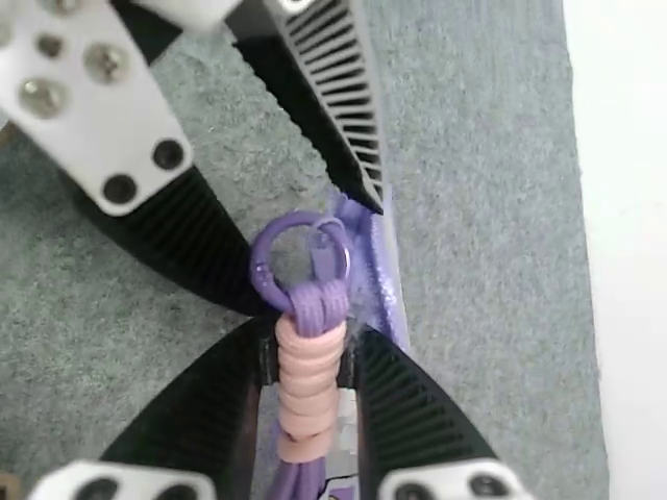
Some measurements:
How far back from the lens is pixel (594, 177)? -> 497mm
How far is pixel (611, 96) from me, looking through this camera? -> 480mm
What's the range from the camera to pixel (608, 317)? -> 493mm
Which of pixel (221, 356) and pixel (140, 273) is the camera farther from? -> pixel (140, 273)
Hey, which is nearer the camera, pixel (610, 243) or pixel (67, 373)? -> pixel (67, 373)
